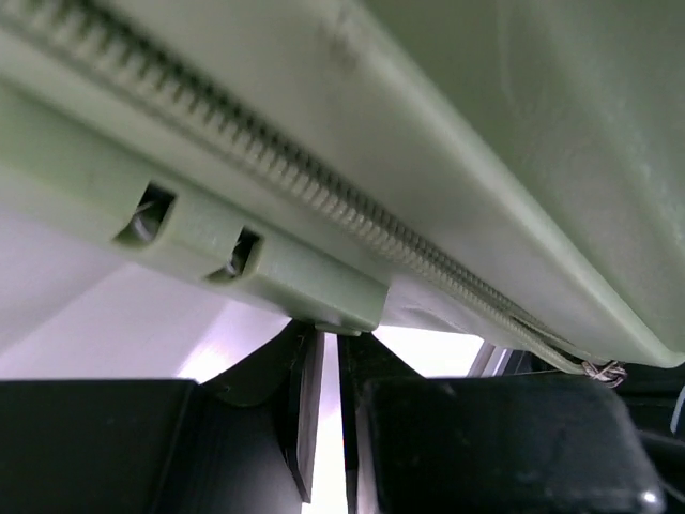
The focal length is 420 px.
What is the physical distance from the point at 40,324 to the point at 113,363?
26mm

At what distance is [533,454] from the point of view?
30 mm

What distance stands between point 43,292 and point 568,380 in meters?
0.152

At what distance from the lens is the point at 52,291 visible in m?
0.134

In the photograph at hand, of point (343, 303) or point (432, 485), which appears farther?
point (343, 303)

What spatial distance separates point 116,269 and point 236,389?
99 millimetres

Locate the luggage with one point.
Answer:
(482, 129)

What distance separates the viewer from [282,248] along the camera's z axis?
88mm

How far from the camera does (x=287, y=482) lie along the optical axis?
2.88 inches

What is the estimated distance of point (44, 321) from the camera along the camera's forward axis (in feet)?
0.436

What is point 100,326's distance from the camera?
0.471ft

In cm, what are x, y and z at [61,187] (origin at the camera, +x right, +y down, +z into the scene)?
(-4.3, -1.1, 6.3)

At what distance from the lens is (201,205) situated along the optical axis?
0.252 feet

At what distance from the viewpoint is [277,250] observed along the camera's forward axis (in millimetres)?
87

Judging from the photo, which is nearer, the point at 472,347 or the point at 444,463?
the point at 444,463

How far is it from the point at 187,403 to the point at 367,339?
69 millimetres

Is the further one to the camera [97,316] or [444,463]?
[97,316]

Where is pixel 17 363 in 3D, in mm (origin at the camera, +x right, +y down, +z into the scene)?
(-101, 31, 128)
